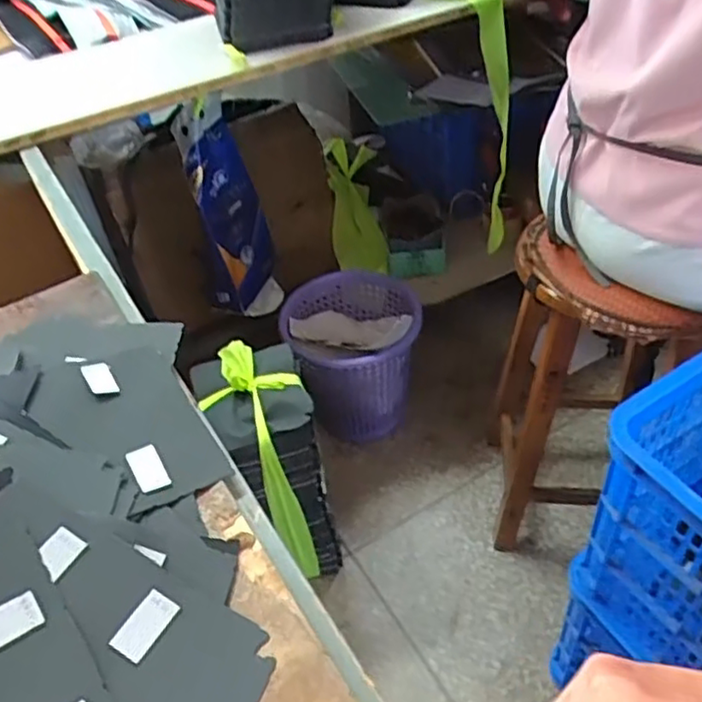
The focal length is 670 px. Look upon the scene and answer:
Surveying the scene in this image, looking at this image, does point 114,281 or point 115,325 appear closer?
point 115,325

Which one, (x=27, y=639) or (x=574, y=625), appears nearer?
(x=27, y=639)

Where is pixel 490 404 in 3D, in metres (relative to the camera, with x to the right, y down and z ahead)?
(0.310, 0.119, 1.492)

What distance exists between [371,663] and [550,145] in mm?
848

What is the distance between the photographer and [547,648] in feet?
3.668

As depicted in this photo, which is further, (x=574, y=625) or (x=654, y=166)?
(x=574, y=625)

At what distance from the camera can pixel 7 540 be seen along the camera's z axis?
396mm

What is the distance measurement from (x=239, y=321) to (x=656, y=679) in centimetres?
134.0

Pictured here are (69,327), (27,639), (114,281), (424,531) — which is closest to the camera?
(27,639)

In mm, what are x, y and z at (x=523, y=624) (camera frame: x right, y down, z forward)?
(295, 470, 1153)

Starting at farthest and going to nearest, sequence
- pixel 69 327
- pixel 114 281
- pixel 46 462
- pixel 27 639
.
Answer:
pixel 114 281, pixel 69 327, pixel 46 462, pixel 27 639

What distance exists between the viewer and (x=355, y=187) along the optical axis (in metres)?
2.019

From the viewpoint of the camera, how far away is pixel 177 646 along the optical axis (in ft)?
1.259

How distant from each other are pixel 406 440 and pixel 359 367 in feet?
0.812

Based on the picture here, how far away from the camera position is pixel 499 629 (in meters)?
1.154

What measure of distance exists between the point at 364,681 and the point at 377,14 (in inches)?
48.83

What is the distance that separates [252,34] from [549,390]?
835mm

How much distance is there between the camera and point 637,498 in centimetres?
67.2

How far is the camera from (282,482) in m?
1.049

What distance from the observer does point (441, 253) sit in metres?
1.593

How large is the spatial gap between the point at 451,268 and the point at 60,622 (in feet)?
4.335

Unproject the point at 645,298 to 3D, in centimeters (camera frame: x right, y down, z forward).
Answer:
(35.4, -6.3, 80.9)

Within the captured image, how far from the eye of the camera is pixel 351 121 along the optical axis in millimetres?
2737
